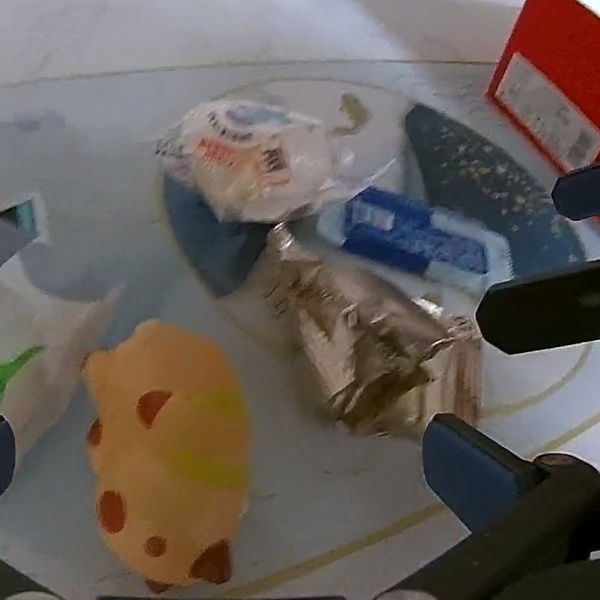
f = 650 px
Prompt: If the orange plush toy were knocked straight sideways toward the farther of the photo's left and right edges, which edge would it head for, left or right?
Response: right

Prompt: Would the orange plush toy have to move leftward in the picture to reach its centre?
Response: no

